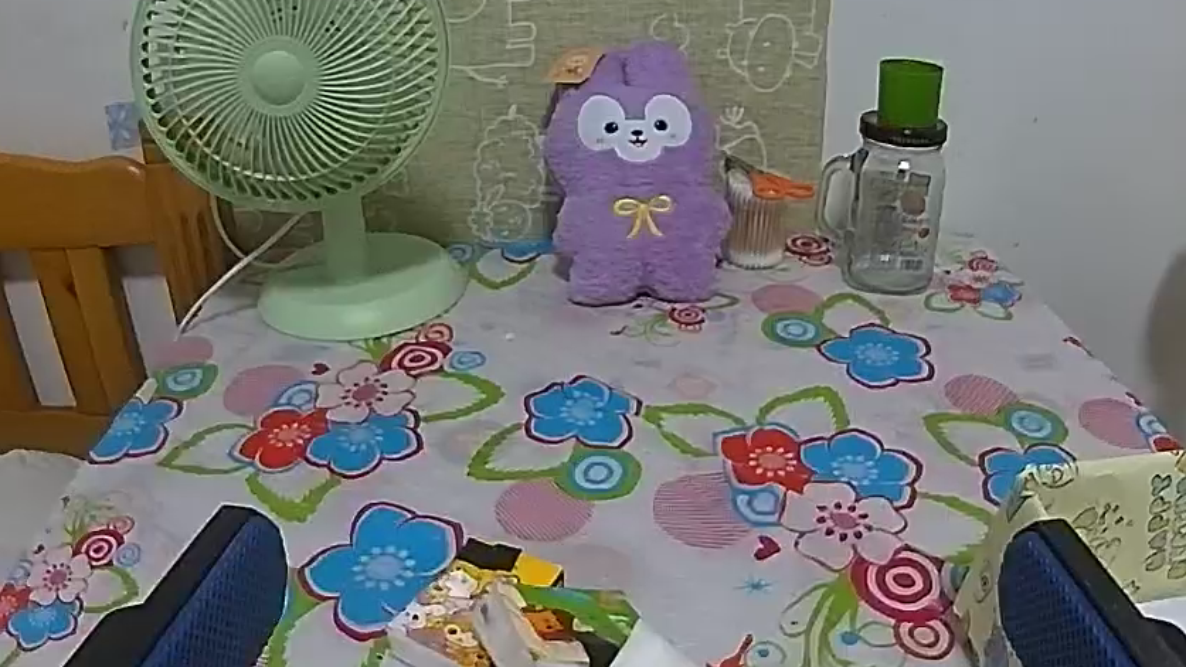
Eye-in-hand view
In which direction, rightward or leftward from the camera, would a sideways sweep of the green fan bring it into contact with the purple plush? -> rightward
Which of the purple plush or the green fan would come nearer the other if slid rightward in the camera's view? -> the green fan
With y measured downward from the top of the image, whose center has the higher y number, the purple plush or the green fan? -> the purple plush
